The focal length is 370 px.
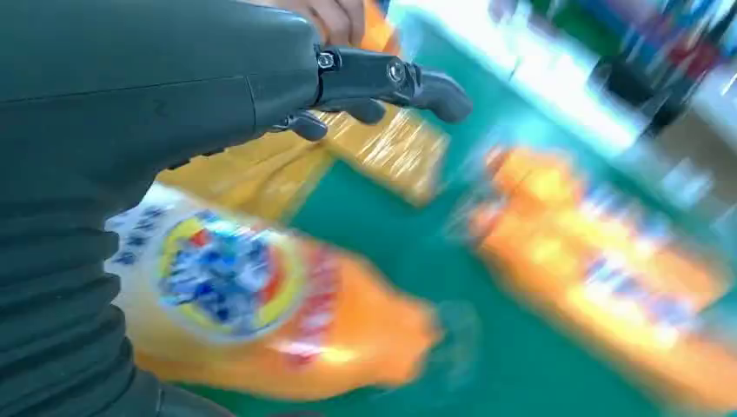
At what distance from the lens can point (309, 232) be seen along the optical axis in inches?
11.87

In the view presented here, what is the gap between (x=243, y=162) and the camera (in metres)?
0.308

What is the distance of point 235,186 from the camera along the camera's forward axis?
0.292 meters

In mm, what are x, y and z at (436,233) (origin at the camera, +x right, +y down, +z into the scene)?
(61, 23, 372)

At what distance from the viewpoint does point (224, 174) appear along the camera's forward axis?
294mm

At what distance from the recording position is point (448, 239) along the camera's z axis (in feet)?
1.230

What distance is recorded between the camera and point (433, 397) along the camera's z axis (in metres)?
0.268

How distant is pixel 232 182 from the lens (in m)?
0.293

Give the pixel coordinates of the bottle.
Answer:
[260, 304]

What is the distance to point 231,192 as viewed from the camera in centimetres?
28.7
